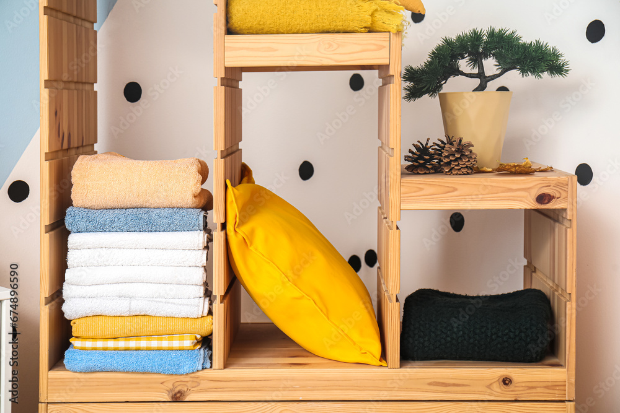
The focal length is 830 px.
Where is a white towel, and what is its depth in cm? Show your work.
Location: (136, 307)
Edge pixels: (62, 307), (208, 307)
Apparent size = 208 - 62 = 146 px
True size: about 25.7 cm
Depth = focal length * true size / apparent size = 830 * 25.7 / 146 = 146.1 cm
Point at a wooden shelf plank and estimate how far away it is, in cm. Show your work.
Location: (315, 379)
Edge pixels: (51, 379), (565, 379)
Apparent size = 565 - 51 = 514 px
True size: about 91.4 cm
Depth = focal length * true size / apparent size = 830 * 91.4 / 514 = 147.6 cm
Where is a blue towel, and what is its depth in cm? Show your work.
Location: (137, 360)
Edge pixels: (64, 360), (209, 360)
Apparent size = 209 - 64 = 145 px
True size: about 25.6 cm
Depth = focal length * true size / apparent size = 830 * 25.6 / 145 = 146.5 cm
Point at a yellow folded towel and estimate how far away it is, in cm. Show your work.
Location: (138, 183)
Edge pixels: (71, 181), (210, 193)
Apparent size = sqrt((210 - 71)^2 + (193 - 181)^2) = 140 px
True size: about 24.7 cm
Depth = focal length * true size / apparent size = 830 * 24.7 / 140 = 146.4 cm
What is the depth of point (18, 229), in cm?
179.9
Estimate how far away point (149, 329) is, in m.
1.477
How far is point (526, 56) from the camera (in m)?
1.550
